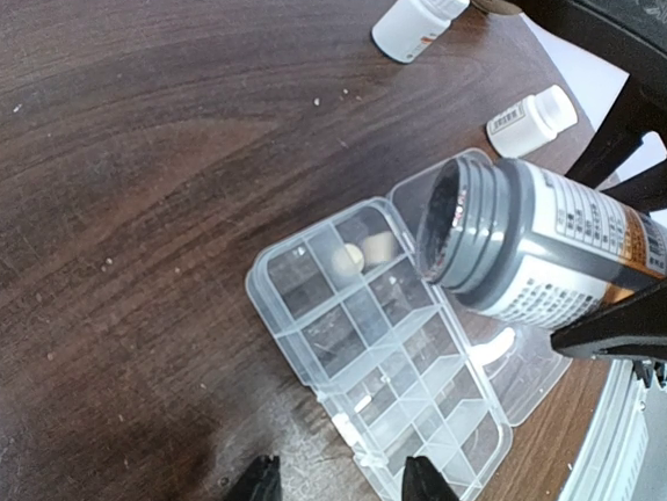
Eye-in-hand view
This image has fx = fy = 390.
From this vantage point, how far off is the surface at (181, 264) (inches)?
4.8 inches

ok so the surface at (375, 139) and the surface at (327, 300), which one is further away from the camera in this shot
the surface at (375, 139)

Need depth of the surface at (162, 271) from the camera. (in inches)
4.7 inches

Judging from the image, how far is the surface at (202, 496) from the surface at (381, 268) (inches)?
4.3 inches

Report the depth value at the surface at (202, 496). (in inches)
4.0 inches

